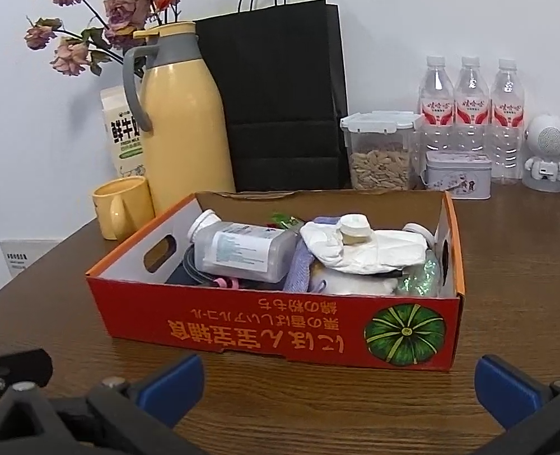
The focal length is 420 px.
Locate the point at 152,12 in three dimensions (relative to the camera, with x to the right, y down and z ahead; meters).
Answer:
(-0.227, -0.363, 0.615)

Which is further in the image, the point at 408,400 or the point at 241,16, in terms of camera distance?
the point at 241,16

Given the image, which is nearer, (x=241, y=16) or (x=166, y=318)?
(x=166, y=318)

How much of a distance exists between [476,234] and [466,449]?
0.336 meters

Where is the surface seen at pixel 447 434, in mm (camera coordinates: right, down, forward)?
(107, 136, 232)

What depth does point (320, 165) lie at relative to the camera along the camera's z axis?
683mm

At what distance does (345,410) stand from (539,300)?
8.98 inches

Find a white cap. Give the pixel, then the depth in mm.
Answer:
(202, 225), 420 mm

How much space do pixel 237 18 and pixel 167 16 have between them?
0.400 feet

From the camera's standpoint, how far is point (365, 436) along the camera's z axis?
0.803 feet

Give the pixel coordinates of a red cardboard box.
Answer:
(284, 331)

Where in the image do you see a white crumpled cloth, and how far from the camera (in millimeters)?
(368,247), 344 millimeters

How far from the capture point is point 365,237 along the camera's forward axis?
34.8 cm

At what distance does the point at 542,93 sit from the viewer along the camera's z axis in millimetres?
612

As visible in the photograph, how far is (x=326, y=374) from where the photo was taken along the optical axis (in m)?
0.305

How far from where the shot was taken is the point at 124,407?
0.077m

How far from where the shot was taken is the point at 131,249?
424 mm

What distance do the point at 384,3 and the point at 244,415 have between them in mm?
679

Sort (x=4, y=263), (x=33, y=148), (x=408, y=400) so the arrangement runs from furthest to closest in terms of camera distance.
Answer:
(x=4, y=263) > (x=33, y=148) > (x=408, y=400)

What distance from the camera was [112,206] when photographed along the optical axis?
582 millimetres
